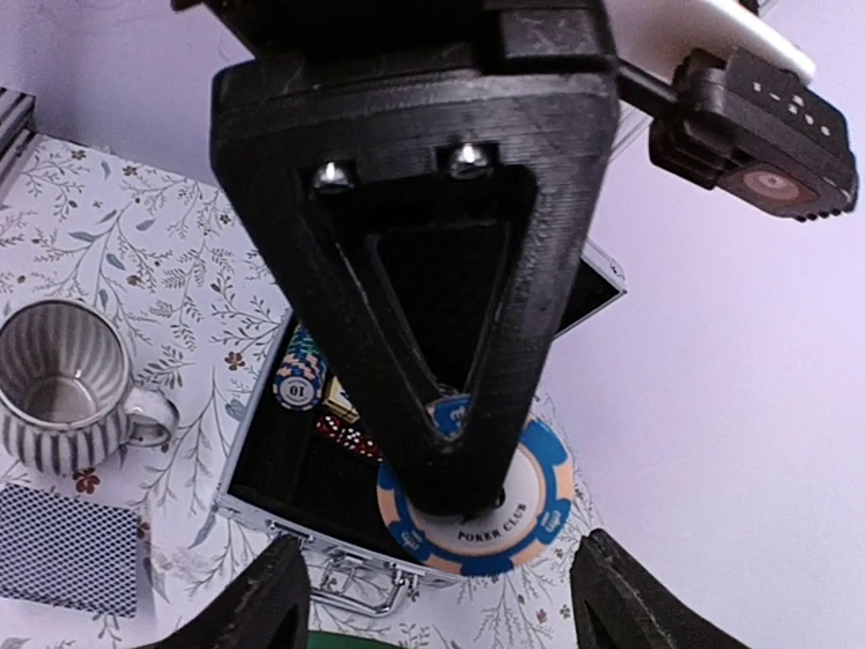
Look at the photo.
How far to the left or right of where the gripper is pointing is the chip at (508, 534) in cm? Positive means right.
1.4
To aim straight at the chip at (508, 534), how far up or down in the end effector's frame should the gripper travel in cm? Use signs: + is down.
-1.1
